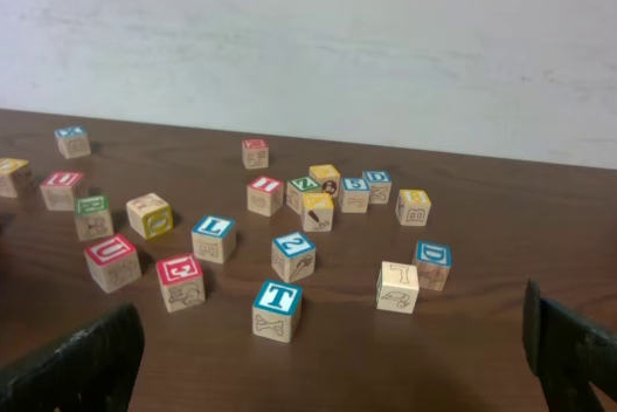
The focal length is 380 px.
Which piece, right or left, would the red-lettered block at <112, 259> land in if the picture were sliced top to bottom at a point between the cube at <276, 311> and the red-lettered block at <112, 259>?
=> Left.
With x increasing toward the image's left edge, which of the cube at <276, 311> or the red-lettered block at <112, 259> has the smaller x?
=> The cube.
